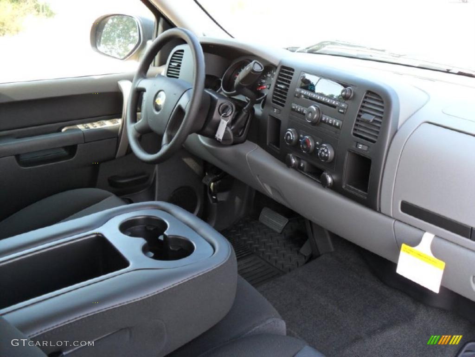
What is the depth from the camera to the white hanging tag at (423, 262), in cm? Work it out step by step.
Opposite edges: (427, 232), (427, 289)
True size across the line of sight ≈ 17.6 cm
Apparent size = 289 − 232 = 57 px
Focal length ≈ 510 px
Depth = focal length × true size ÷ apparent size = 510 × 17.6 ÷ 57 = 157.5 cm
